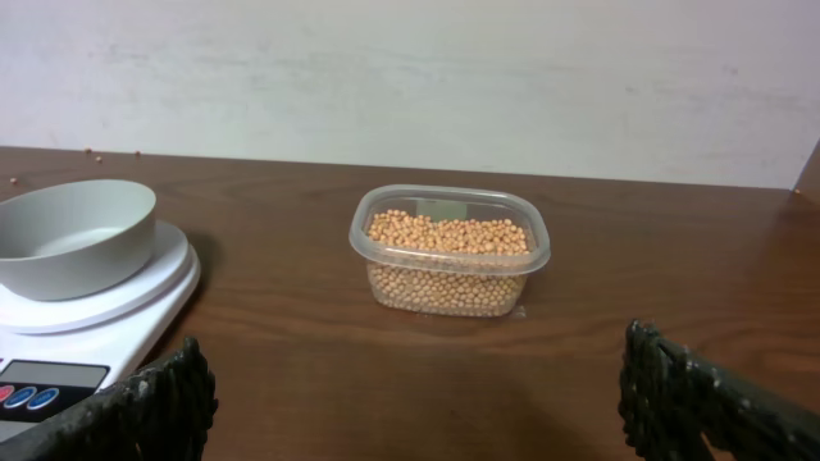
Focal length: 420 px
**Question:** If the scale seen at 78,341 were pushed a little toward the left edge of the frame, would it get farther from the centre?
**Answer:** Yes

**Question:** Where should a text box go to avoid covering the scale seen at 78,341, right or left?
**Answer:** Right

